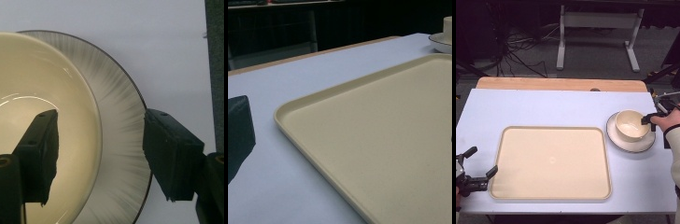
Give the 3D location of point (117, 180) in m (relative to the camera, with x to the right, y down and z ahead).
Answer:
(0.003, 0.050, 0.150)

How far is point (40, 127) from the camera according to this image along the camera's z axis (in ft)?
0.263

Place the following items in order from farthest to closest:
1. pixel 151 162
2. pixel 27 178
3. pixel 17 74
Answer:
1. pixel 17 74
2. pixel 151 162
3. pixel 27 178

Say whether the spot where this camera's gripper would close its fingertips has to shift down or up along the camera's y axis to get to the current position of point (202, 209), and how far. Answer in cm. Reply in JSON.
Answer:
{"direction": "down", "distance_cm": 2.6}

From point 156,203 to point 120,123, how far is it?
0.071 metres

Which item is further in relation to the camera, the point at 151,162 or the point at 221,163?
the point at 151,162

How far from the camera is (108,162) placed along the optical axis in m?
0.157

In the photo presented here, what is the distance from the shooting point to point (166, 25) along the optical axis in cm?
19.3

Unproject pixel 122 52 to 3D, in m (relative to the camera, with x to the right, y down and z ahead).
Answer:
(0.009, -0.054, 0.188)

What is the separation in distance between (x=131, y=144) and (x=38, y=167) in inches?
3.68

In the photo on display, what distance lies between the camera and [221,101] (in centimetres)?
89.2

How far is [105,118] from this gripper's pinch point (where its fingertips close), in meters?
0.047

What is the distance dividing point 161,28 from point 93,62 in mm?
78

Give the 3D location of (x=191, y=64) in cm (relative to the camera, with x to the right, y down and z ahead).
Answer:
(6.9, -4.1, 18.8)

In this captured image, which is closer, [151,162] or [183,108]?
[151,162]

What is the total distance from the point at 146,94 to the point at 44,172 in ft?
0.428

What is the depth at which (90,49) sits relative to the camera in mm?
157

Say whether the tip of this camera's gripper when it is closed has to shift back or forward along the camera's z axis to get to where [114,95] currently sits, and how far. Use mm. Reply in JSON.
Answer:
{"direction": "forward", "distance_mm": 43}

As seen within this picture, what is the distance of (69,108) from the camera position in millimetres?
156

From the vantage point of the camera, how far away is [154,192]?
0.168 metres

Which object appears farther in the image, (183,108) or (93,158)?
(183,108)

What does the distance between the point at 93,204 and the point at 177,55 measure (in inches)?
5.67

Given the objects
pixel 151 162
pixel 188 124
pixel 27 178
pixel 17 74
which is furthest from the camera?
pixel 188 124

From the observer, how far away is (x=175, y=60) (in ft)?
0.618

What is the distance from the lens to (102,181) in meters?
0.155

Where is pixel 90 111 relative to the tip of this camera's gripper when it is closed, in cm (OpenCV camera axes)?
(-0.6, -0.7, 0.4)
